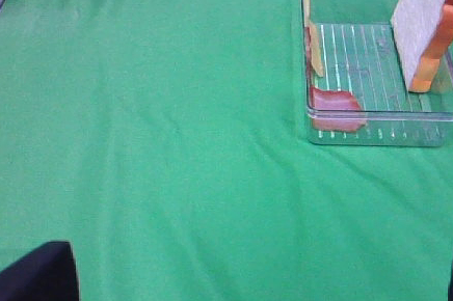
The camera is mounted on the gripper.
The green cloth @ [263, 270] doesn't move. Which way, right or left, does the bread slice @ [427, 16] need to travel in the image to reach it?
left
Vertically in the frame, which direction is the bread slice @ [427, 16] from the green cloth @ [263, 270]: down or up?
up
Quick check: if the gripper pushes 10 cm straight ahead, do the fingertips stop short of the green cloth @ [263, 270]? Answer yes or no.
yes
